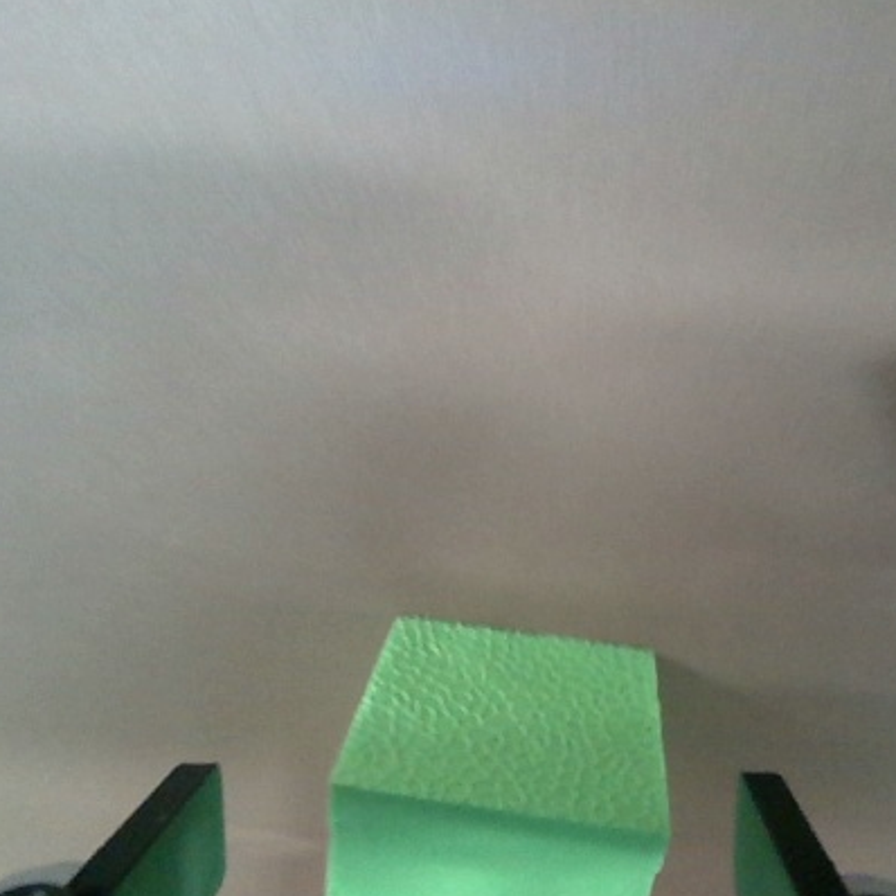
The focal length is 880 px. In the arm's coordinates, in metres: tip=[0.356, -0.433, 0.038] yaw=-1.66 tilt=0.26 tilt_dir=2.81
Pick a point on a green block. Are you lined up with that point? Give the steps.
Green block: pixel (496, 838)
Going straight down, the gripper lands at: (481, 816)
Gap right in the picture: about 0.005 m
Gap up in the picture: about 0.005 m, ignoring height (the point only appears below the landing spot because of the viewpoint)
Picture right, in the arm's axes = (cos(yaw), sin(yaw)) = (cos(-1.66), sin(-1.66)) = (-0.089, -0.996)
Picture up, in the arm's axes = (-sin(yaw), cos(yaw)) = (0.996, -0.089)
Move = gap right * picture right + gap up * picture up = 0.005 * (-0.089, -0.996) + 0.005 * (0.996, -0.089) = (0.005, -0.005) m
Goal = tip + move = (0.356, -0.433) + (0.005, -0.005) = (0.361, -0.438) m
Distance to move = sqrt(0.005^2 + (-0.005)^2) = 0.007 m
Lined up (within 0.02 m)? 0.007 < 0.02, so yes
